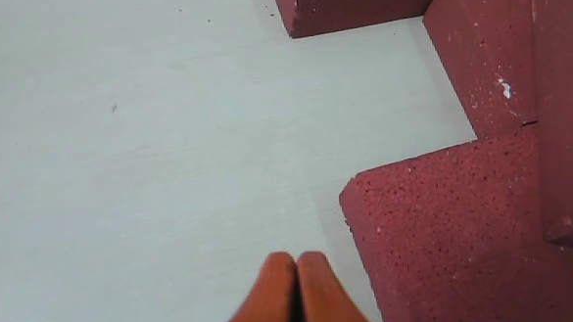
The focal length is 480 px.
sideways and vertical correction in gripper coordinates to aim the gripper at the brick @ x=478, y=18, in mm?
127 mm to the right and 47 mm up

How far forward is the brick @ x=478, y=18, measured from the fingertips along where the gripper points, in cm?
24.7 cm

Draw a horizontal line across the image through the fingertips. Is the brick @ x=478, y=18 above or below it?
above

